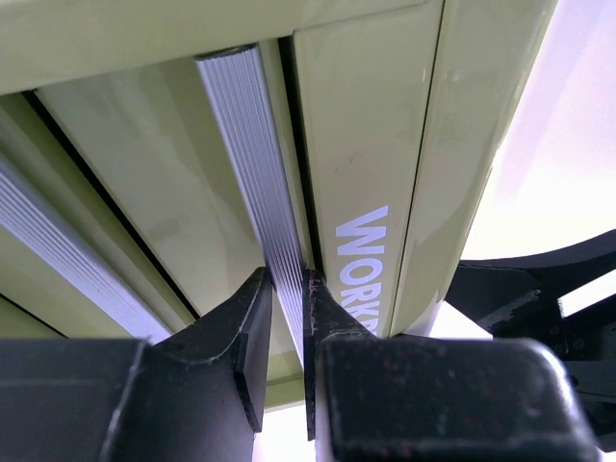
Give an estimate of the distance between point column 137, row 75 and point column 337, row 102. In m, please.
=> Roughly 0.042 metres
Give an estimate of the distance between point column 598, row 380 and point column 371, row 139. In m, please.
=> Roughly 0.156 metres
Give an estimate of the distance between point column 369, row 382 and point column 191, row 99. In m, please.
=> Roughly 0.074 metres
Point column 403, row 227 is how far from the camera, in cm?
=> Roughly 12.1 centimetres
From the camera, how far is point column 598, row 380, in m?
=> Roughly 0.159 metres
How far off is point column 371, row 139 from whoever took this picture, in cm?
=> Roughly 9.0 centimetres
